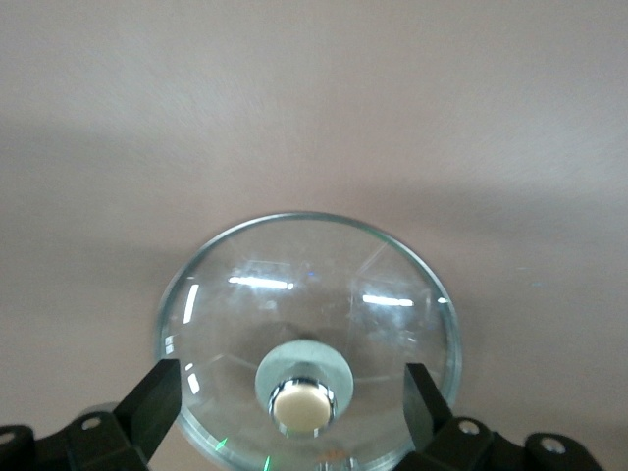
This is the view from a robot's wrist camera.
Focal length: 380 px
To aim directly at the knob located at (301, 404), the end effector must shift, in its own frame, down.
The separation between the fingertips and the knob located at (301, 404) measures 4 inches.
